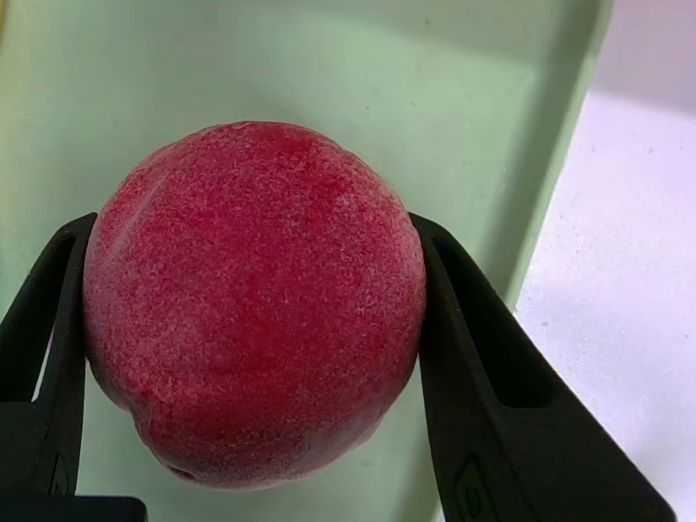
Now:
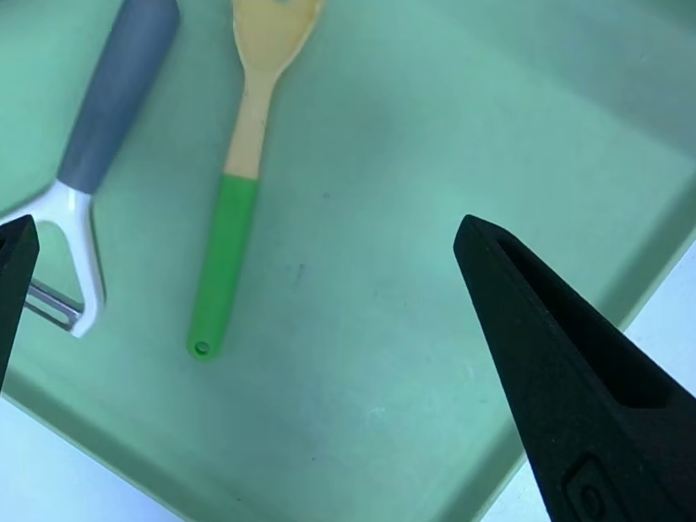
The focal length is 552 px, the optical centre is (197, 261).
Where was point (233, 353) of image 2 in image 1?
hidden
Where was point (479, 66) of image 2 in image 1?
[227, 24]
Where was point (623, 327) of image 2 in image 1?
[512, 310]
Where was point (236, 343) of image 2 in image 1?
hidden
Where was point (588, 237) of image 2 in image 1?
[430, 201]
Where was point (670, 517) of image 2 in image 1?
on the gripper
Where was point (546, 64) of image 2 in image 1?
out of view
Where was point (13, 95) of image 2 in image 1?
out of view
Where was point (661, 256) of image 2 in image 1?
[530, 200]
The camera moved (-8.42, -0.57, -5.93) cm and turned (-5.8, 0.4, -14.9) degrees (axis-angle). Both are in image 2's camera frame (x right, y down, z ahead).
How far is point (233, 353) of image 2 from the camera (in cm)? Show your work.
Match in image 1: hidden, so can't triangulate
Depth by eye ≈ 23.7 cm
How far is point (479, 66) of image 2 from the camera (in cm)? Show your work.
Match in image 1: (227, 24)
Lens distortion: small
Without the rotation = (227, 24) rotated by (5.8, -0.4, 14.9) degrees = (295, -28)
Parallax in x = 295 − 479 = -184 px
Pixels from centre = 295 − 197 = 98 px
Depth = (focal length × move right − pixels from centre × move ahead) ÷ parallax = (552 × (-8.42) − 98 × (-5.93)) ÷ (-184) = (-4647.84 − (-581.14)) ÷ (-184) = -4066.7 ÷ (-184) = 22.1 cm
